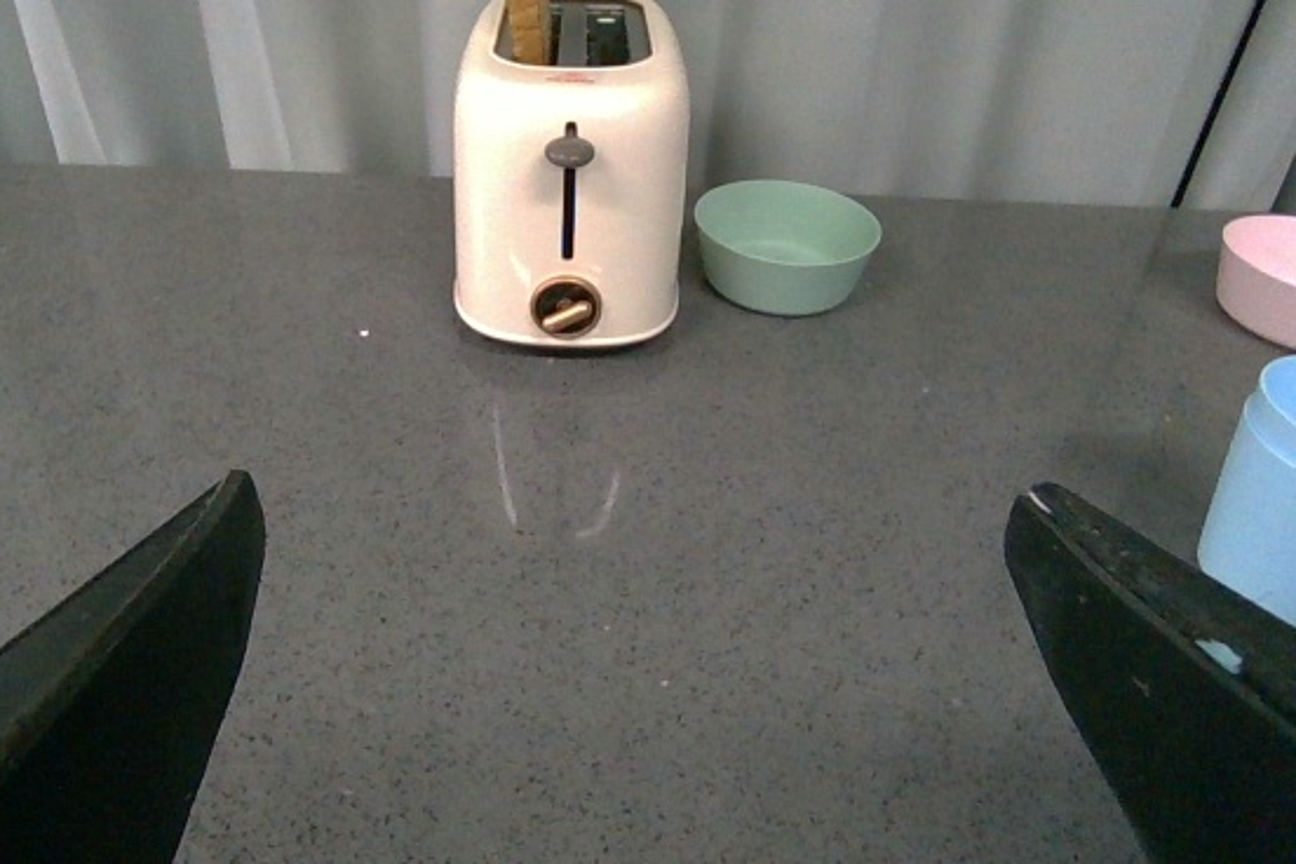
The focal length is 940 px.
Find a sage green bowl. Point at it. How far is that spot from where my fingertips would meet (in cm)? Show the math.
Where the fingertips would meet: at (626, 511), depth ≈ 10.2 cm
Sage green bowl: at (783, 271), depth ≈ 56.7 cm
Ahead = object depth − fingertip depth = 56.7 − 10.2 = 46.5 cm
Right of the fingertips ≈ 13.6 cm
Down from the fingertips ≈ -4.7 cm
Total distance = √(ahead² + right² + down²) = √(46.5² + 13.6² + (-4.7)²) = 48.7 cm
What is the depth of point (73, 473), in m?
0.467
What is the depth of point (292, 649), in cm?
37.7
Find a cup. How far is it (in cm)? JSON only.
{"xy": [1245, 548], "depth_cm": 39.0}
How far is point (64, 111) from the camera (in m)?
0.760
